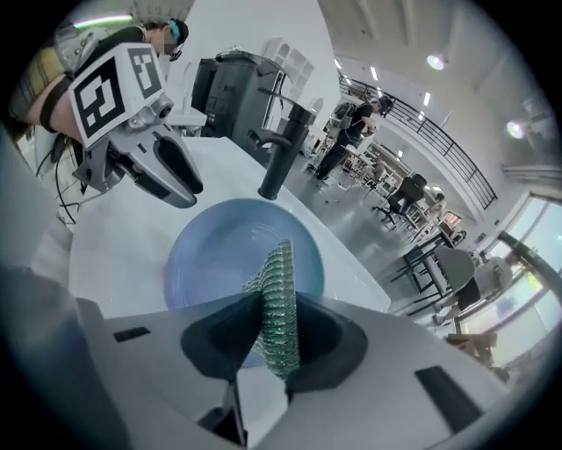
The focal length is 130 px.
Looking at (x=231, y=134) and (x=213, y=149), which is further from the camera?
(x=231, y=134)

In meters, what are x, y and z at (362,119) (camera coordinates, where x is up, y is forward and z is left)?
(1.355, 1.226, -1.064)

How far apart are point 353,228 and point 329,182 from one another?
3.384 feet

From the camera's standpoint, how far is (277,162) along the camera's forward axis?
0.719 ft

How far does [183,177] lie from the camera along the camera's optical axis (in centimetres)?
15.5

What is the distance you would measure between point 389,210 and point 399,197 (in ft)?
1.311

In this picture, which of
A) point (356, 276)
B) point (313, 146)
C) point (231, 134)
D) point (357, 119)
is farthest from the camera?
point (313, 146)

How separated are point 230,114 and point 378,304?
137.4 centimetres

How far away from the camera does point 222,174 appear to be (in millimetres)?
285

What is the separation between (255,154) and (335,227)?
3.682ft

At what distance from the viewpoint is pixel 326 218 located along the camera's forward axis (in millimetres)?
1333

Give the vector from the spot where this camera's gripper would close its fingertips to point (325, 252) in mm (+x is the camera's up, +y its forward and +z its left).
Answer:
(5, 126, -94)

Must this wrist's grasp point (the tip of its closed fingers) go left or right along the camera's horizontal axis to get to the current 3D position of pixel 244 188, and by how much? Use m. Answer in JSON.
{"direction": "left", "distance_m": 0.065}

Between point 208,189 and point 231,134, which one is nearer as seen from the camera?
point 208,189

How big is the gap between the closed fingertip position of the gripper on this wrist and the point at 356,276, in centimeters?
19.6

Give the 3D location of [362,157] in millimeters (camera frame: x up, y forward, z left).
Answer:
(771, 1240, -947)

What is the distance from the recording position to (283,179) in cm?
24.3

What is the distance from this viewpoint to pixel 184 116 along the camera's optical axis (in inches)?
19.30

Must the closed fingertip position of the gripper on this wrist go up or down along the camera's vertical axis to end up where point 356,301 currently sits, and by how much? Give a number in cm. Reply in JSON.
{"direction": "down", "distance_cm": 7.1}

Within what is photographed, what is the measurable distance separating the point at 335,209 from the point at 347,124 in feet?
3.725

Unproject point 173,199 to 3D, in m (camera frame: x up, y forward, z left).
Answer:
(0.031, 0.132, 0.124)

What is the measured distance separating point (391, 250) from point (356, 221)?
2.438 ft

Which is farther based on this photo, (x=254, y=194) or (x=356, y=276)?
(x=254, y=194)

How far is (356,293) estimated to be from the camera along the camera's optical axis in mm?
194

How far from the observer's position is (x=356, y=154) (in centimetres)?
124.5

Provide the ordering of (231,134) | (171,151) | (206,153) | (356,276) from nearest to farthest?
(171,151)
(356,276)
(206,153)
(231,134)

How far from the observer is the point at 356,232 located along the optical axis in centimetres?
143.5
